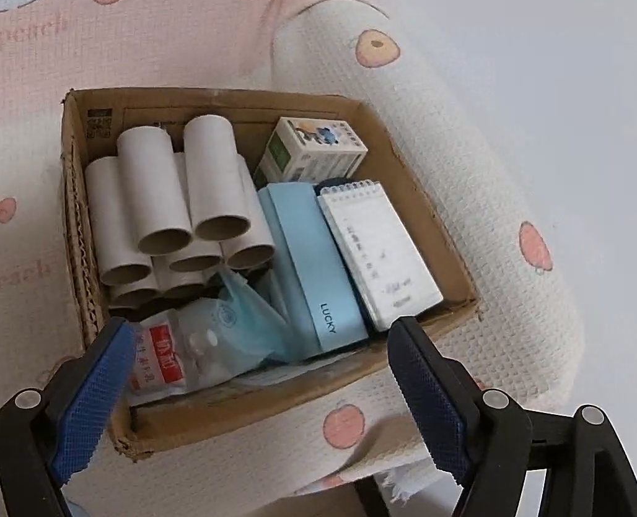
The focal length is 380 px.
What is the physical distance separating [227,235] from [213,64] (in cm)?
38.9

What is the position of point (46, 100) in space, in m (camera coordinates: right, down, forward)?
(-0.418, -0.239, 0.442)

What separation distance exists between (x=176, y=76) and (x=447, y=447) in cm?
61.2

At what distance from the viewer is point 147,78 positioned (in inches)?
19.94

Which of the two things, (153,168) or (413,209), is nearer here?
(153,168)

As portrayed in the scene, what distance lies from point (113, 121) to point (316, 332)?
24.5cm

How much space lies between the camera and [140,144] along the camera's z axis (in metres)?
0.27

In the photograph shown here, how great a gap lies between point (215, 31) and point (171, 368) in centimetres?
48.4

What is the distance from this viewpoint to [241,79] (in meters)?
0.57

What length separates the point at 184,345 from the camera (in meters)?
0.31

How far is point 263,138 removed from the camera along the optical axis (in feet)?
1.19

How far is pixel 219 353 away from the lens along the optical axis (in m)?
0.31

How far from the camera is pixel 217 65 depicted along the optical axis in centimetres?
53.9

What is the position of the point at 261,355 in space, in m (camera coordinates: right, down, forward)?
(-0.047, 0.084, 0.319)

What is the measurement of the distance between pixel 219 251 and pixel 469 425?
0.26 meters

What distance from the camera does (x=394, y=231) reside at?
0.36 meters

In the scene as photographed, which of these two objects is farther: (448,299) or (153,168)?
(448,299)

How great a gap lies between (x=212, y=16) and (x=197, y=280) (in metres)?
0.41

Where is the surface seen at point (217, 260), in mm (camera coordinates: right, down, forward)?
(-84, 3, 313)

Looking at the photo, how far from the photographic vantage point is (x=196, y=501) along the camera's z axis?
1.130 ft
